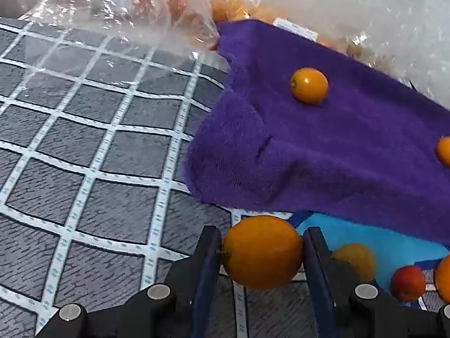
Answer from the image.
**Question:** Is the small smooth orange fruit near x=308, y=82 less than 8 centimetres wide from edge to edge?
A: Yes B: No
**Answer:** A: Yes

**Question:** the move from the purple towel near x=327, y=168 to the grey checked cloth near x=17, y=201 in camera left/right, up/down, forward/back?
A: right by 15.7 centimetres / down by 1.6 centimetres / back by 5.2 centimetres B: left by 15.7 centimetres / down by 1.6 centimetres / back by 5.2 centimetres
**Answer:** B: left by 15.7 centimetres / down by 1.6 centimetres / back by 5.2 centimetres

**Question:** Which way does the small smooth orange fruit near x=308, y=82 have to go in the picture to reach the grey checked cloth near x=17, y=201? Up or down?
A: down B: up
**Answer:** A: down

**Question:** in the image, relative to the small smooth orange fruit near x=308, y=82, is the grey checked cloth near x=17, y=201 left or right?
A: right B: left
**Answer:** B: left

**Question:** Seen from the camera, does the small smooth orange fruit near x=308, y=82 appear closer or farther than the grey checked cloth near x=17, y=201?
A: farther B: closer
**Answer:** A: farther

